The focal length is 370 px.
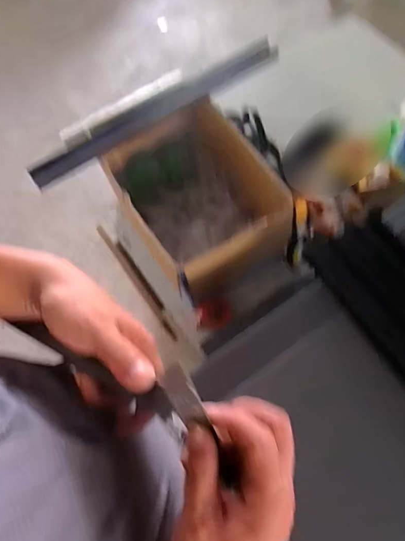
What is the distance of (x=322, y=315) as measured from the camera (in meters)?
0.488

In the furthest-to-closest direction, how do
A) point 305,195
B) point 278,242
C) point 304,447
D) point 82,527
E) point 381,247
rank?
point 305,195, point 278,242, point 381,247, point 304,447, point 82,527

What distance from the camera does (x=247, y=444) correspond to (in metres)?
0.217

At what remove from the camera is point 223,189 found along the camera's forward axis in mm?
775

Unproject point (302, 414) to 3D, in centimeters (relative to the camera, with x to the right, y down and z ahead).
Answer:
(13.6, 19.5, 47.3)

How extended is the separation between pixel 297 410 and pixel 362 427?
87 mm

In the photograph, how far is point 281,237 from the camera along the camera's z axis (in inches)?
26.28

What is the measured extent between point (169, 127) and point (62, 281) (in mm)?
514

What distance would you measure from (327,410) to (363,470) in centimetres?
8.6

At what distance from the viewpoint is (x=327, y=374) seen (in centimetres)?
47.7

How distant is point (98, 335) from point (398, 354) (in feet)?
1.308

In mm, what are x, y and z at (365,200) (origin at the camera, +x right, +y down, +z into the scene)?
(366, -155, 821)

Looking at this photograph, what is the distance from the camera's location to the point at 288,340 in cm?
48.4

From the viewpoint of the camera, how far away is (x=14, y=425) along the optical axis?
0.238 metres

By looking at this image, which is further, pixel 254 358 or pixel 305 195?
pixel 305 195

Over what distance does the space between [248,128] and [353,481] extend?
0.775 m

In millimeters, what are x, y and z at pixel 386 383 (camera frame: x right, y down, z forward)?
(243, 148, 456)

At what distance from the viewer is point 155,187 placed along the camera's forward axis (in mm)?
818

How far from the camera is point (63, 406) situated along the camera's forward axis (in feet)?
0.923

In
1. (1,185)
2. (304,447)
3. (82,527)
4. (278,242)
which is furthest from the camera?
(1,185)

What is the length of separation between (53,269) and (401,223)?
1.719 feet

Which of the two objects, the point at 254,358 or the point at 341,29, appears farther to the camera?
the point at 341,29

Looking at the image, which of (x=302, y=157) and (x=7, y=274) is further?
(x=302, y=157)
